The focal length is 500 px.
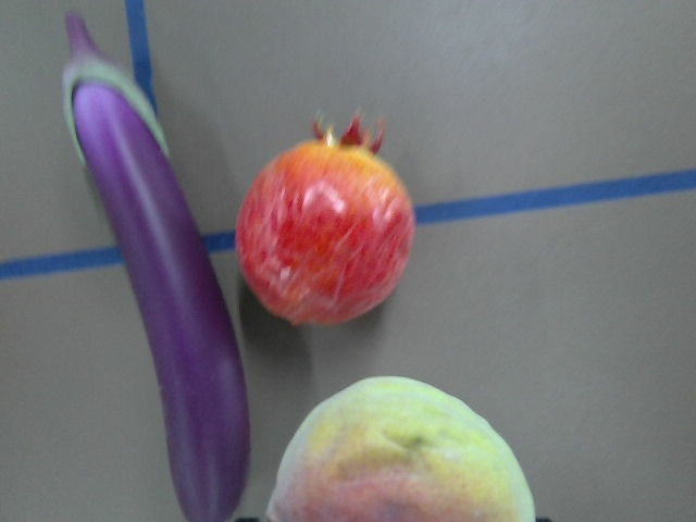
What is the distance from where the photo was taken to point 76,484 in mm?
262

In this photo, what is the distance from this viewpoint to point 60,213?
258mm

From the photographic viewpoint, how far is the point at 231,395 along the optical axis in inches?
8.85

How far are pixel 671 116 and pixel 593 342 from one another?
115mm

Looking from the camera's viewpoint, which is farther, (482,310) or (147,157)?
(482,310)

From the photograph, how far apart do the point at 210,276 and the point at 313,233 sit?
0.069m

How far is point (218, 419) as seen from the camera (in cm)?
22.2

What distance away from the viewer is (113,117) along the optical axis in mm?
221

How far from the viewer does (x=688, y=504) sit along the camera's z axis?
0.245 meters

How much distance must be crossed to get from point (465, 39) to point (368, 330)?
0.494ft

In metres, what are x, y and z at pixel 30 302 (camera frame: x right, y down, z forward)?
(-0.165, 0.023, 0.260)

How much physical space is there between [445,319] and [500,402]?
0.163 feet

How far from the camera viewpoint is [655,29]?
0.239 meters

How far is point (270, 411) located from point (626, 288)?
0.612ft

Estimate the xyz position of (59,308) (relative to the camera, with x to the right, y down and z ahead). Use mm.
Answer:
(-150, 26, 259)

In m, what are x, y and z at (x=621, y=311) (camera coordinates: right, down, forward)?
(0.133, 0.026, 0.245)

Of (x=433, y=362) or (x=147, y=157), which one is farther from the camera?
(x=433, y=362)

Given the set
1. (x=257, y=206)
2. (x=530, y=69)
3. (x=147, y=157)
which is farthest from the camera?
(x=530, y=69)

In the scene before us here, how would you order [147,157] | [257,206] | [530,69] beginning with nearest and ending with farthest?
[257,206] → [147,157] → [530,69]

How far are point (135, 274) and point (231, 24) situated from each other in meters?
0.132

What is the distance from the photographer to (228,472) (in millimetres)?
228

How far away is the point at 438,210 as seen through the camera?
24.7 centimetres
